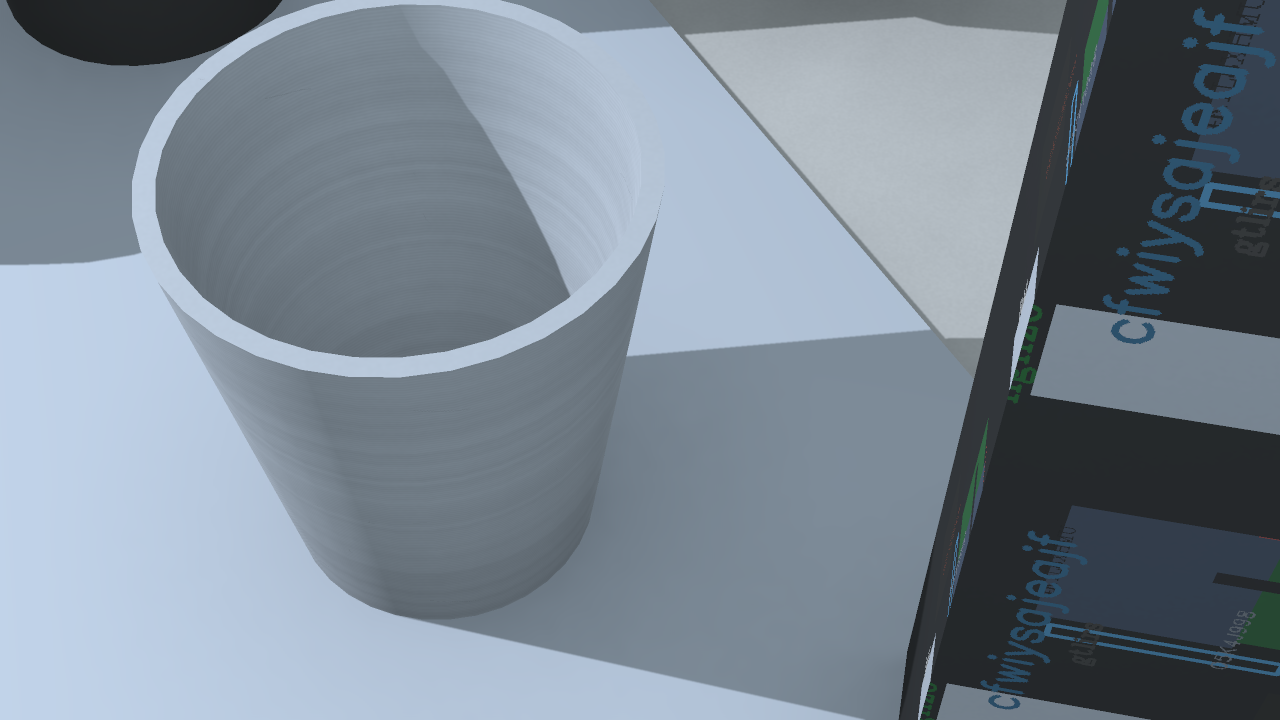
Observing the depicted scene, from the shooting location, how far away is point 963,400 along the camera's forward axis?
1.017 feet

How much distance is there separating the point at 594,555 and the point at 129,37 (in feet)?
0.48

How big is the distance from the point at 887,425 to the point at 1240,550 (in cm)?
12.5

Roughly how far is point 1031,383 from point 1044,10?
0.730 feet

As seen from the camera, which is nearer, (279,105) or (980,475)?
(980,475)

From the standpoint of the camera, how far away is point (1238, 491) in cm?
17.6

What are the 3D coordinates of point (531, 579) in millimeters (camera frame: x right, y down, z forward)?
(-17, 34, 282)

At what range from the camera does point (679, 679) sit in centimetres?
27.8

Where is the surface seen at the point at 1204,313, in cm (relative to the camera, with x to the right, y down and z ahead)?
(4.9, -0.4, 15.7)

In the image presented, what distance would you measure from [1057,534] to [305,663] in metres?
0.13

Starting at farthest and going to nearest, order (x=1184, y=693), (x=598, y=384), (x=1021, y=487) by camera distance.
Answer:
(x=598, y=384) → (x=1184, y=693) → (x=1021, y=487)

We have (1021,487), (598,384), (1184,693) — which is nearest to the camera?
(1021,487)

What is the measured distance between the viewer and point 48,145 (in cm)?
34.6

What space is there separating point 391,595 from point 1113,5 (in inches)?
6.75

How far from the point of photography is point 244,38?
0.832 feet

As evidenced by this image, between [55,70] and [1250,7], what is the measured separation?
279 mm

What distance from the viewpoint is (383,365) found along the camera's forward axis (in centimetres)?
21.9

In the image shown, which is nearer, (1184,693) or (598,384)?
(1184,693)

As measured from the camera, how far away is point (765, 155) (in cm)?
34.5

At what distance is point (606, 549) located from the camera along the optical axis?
292 mm

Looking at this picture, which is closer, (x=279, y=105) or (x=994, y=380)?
(x=994, y=380)

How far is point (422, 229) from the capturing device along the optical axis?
0.940 feet

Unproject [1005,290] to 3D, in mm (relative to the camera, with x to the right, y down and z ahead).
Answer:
(39, -7, 197)
